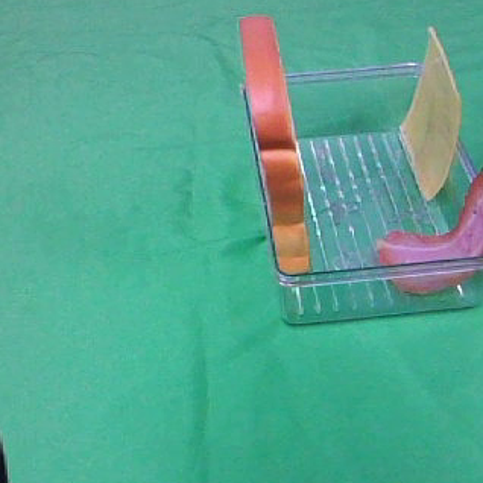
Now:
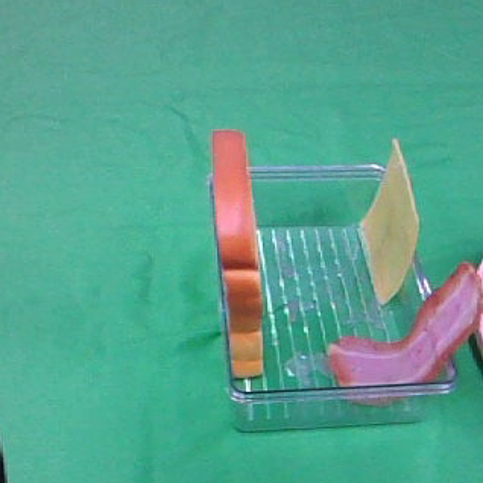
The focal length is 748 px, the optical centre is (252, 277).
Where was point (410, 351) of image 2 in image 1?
[461, 238]
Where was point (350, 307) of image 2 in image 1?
[395, 206]
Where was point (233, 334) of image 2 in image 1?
[275, 227]
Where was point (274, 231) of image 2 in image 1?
[312, 141]
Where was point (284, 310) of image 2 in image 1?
[328, 213]
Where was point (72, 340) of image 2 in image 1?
[117, 252]
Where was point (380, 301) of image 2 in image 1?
[426, 198]
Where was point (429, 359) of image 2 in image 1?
[480, 240]
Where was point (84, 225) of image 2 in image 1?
[122, 147]
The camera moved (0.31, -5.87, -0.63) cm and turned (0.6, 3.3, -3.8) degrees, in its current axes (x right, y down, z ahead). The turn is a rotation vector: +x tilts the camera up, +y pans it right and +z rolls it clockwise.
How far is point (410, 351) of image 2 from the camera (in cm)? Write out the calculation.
Match in image 1: (461, 238)
Lens distortion: small
Without the rotation = (461, 238) rotated by (-0.6, -3.3, 3.8) degrees = (417, 259)
Parallax in y = 259 - 351 = -92 px
Pixels from centre = 259 - 277 = -18 px
Depth = (focal length * move down - pixels from centre * move ahead) / parallax = (748 * (-5.87) - (-18) * (-0.63)) / (-92) = (-4390.76 - 11.34) / (-92) = -4402.1 / (-92) = 47.8 cm
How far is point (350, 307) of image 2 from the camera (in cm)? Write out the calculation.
Match in image 1: (395, 206)
Lens distortion: small
Without the rotation = (395, 206) rotated by (-0.6, -3.3, 3.8) degrees = (355, 223)
Parallax in y = 223 - 307 = -84 px
Pixels from centre = 223 - 277 = -54 px
Depth = (focal length * move down - pixels from centre * move ahead) / parallax = (748 * (-5.87) - (-54) * (-0.63)) / (-84) = (-4390.76 - 34.02) / (-84) = -4424.78 / (-84) = 52.7 cm
